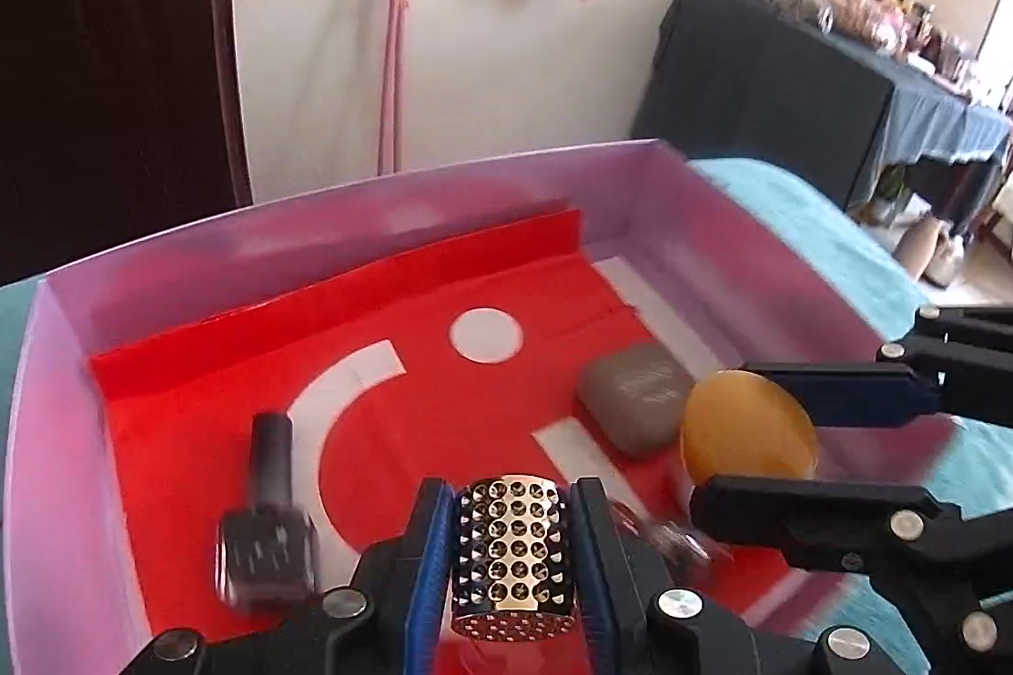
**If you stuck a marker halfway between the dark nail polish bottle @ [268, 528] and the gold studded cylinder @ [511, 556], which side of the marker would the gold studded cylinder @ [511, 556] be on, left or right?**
Right

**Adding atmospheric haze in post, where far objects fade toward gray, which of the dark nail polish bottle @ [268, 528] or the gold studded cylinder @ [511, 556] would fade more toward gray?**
The dark nail polish bottle

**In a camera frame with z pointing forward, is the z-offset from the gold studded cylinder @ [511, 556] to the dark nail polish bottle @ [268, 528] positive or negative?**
Positive

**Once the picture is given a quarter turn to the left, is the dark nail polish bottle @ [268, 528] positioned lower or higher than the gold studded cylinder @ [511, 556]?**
Lower

